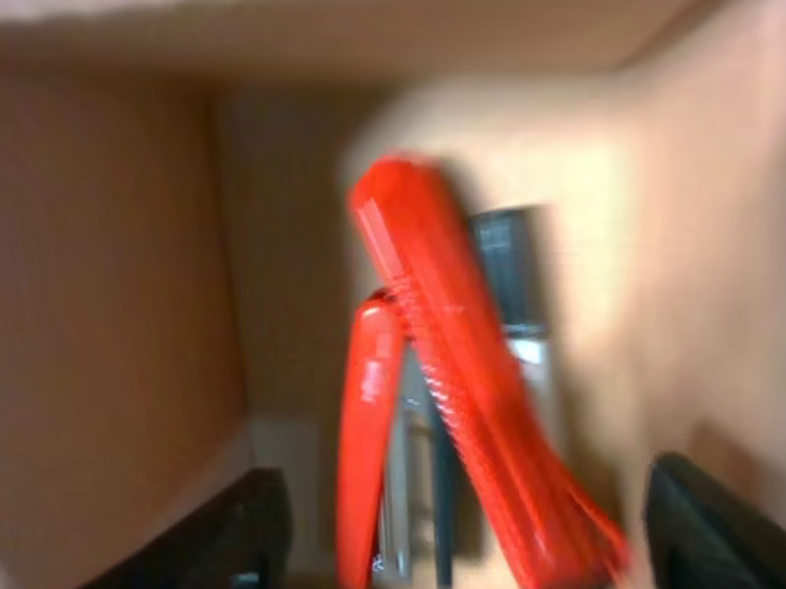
fingertips → the red cutter at pixel (563, 545) (metres): 0.090
